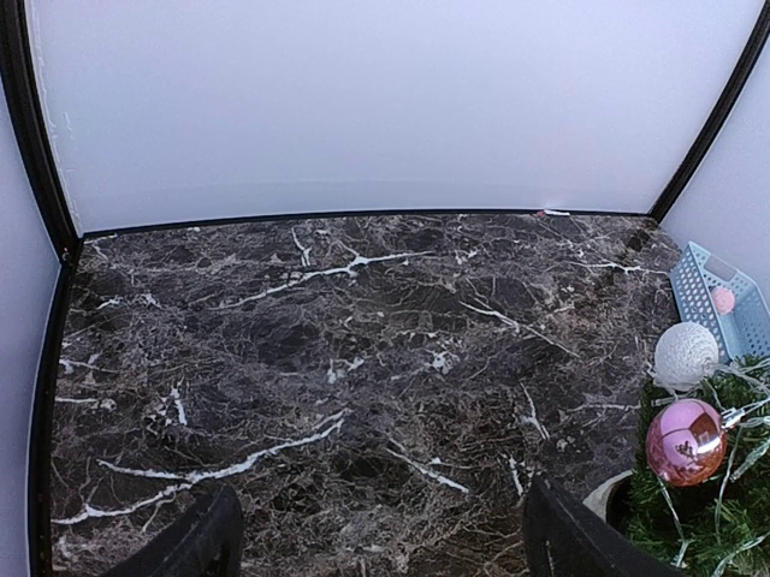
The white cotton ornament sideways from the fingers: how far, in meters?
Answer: right: 0.210 meters
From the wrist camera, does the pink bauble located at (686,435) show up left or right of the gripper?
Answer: right
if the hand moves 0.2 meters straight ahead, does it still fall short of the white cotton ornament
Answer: no
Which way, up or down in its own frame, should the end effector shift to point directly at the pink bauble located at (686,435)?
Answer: down
